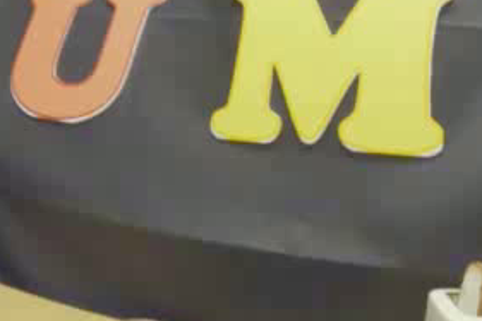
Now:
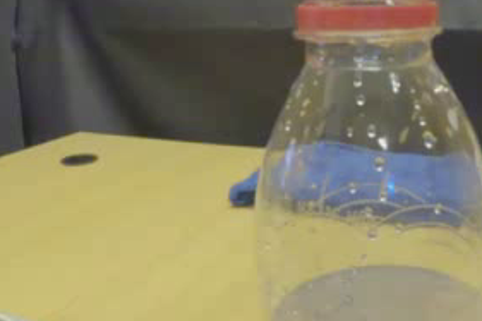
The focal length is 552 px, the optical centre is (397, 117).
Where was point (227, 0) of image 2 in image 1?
[93, 187]
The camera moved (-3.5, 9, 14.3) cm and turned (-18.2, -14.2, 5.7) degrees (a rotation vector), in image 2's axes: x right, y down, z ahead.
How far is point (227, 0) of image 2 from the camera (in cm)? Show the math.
Match in image 1: (93, 187)
Lens distortion: too large to triangulate
Estimated depth: about 78.2 cm
